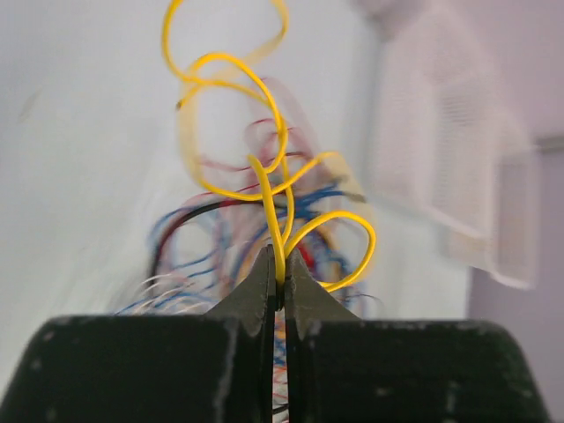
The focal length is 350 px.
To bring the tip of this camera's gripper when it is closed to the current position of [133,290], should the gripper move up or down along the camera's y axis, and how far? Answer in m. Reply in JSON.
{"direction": "down", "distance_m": 0.054}

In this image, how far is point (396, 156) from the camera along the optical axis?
0.495 m

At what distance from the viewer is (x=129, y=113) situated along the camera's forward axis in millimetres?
325

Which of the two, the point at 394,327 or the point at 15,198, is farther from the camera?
the point at 15,198

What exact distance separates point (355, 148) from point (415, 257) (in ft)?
0.816

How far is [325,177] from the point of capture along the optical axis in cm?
49.1

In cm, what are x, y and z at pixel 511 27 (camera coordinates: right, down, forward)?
(37.8, -31.1, 57.0)

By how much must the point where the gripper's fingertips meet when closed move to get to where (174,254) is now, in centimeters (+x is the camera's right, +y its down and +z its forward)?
(-11.0, 2.3, 19.6)

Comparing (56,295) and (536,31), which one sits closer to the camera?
(56,295)

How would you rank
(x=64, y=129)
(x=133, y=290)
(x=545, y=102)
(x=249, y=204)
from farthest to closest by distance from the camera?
(x=545, y=102), (x=249, y=204), (x=133, y=290), (x=64, y=129)

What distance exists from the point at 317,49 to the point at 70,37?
31.8 centimetres

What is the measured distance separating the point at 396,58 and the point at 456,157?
239 mm

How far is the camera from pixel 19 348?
0.265 meters

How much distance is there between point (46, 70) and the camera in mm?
283

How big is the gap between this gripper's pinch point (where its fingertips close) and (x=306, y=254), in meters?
0.306

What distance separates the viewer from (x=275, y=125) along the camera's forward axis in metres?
0.438

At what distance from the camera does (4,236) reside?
262 mm

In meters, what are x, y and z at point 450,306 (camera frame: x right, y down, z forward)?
(0.351, 0.195, 0.724)

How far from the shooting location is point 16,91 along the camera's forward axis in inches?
10.62

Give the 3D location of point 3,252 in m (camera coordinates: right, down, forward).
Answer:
(-0.216, 0.029, 0.261)

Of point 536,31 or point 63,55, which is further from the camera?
point 536,31

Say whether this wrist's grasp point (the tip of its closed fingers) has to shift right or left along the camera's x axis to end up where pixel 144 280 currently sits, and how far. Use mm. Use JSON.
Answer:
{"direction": "left", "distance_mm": 132}

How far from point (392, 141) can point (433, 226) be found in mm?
260

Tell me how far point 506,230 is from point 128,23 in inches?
33.99

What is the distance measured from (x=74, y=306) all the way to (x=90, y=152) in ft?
0.436

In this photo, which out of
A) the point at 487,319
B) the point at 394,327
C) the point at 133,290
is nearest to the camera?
the point at 394,327

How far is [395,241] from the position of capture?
60.0cm
